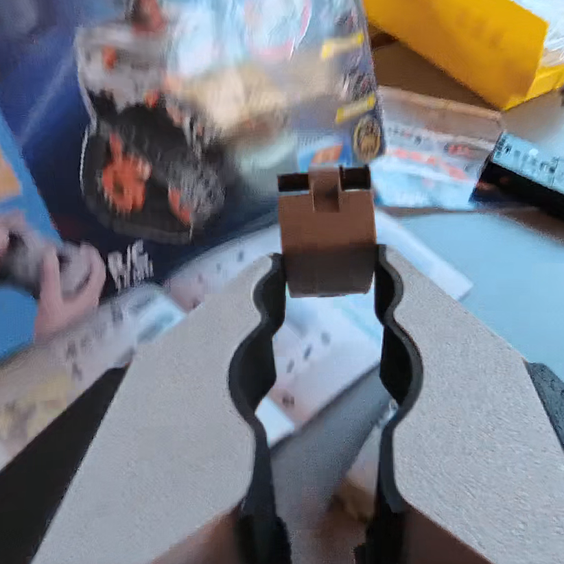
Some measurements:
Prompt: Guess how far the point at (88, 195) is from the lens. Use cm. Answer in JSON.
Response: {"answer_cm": 28.4}

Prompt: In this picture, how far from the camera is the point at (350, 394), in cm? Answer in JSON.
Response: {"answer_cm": 32.1}

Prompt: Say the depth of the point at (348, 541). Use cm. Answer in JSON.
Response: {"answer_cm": 26.5}

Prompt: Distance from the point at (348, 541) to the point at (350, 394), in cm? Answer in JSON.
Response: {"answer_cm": 8.3}

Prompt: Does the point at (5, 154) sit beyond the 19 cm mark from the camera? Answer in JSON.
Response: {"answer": true}

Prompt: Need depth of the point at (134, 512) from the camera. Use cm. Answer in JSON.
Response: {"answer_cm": 7.1}

